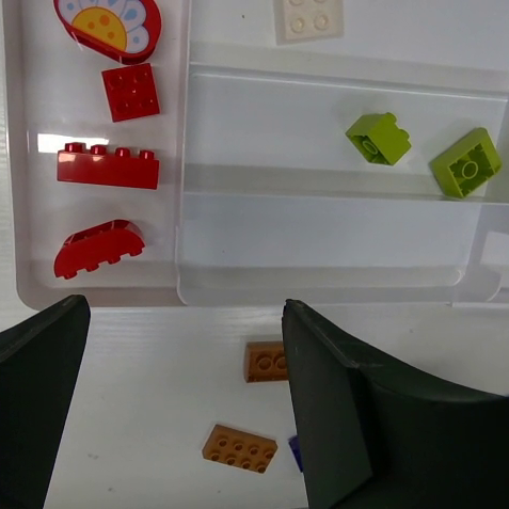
- how far from the green brick at (471, 162) are the gripper tips right now
- 0.290 meters
